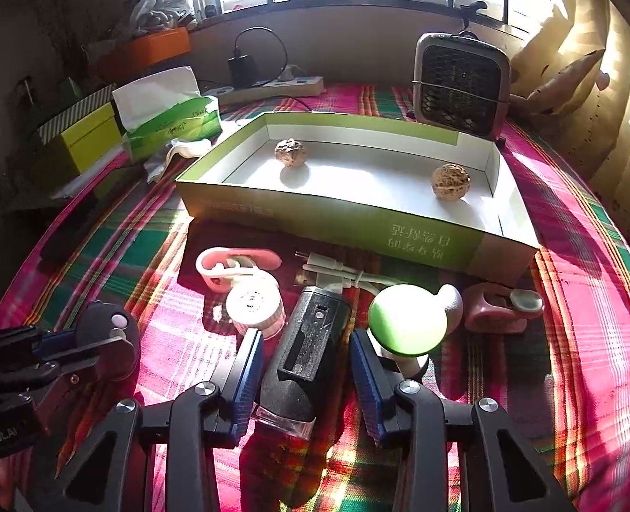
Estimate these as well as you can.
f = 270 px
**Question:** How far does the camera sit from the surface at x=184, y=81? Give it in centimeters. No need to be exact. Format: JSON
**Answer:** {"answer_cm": 29}

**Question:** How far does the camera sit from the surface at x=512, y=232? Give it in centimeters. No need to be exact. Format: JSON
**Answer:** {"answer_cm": 15}

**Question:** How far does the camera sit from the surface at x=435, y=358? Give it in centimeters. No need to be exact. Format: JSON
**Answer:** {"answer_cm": 12}

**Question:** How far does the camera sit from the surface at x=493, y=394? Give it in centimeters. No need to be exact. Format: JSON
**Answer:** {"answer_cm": 10}

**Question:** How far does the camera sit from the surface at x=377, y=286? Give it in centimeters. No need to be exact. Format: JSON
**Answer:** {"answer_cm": 14}

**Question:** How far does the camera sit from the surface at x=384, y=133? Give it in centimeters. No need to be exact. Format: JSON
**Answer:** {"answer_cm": 24}

